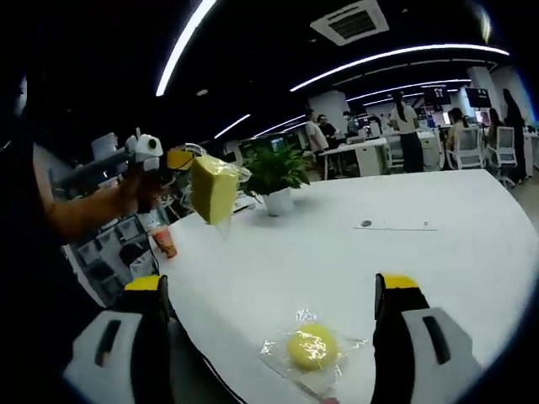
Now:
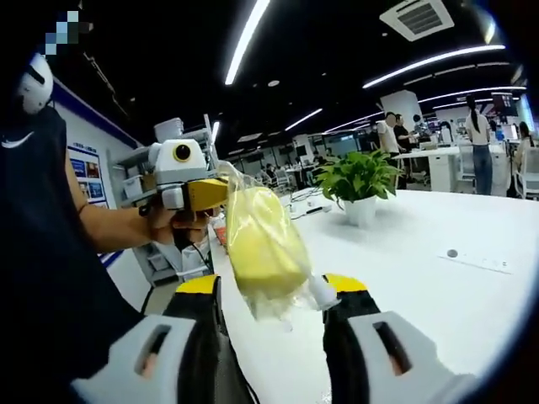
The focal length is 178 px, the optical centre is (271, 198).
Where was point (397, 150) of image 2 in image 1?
[327, 147]
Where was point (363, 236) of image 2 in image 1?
[281, 222]
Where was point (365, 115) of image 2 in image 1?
[294, 117]
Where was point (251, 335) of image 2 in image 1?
[194, 315]
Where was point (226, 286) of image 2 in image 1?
[169, 283]
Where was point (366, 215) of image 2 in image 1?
[283, 205]
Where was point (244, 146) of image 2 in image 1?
hidden
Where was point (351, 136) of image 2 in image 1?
[281, 139]
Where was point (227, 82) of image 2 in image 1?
[158, 93]
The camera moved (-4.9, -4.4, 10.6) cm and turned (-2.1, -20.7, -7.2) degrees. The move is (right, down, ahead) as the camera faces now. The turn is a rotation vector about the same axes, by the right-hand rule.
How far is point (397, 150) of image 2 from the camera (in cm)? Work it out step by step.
Match in image 1: (327, 147)
Lens distortion: too large to triangulate
Depth by eye: about 266.2 cm
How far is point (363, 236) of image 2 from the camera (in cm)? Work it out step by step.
Match in image 1: (281, 222)
Lens distortion: too large to triangulate
Depth by eye: about 61.1 cm
